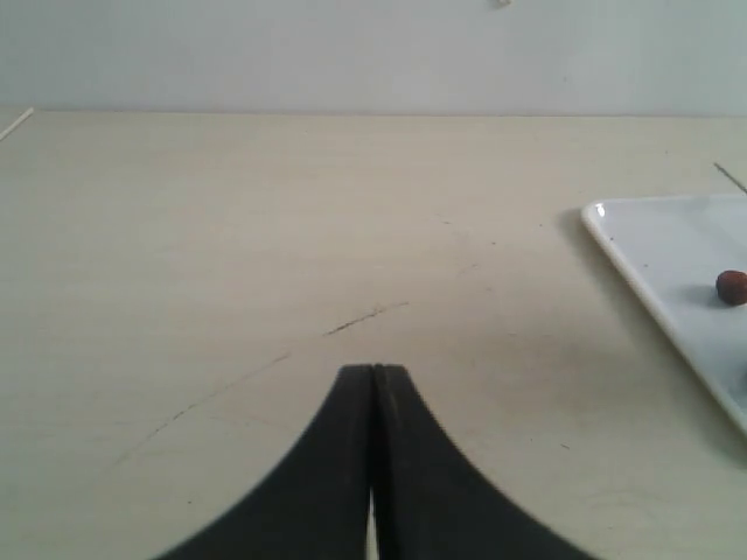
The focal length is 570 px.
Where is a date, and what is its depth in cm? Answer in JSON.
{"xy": [732, 288], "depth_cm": 39.8}
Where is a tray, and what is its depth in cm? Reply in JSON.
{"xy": [654, 250], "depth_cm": 45.4}
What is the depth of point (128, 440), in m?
0.304
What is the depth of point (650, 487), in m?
0.288
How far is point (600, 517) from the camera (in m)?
0.275
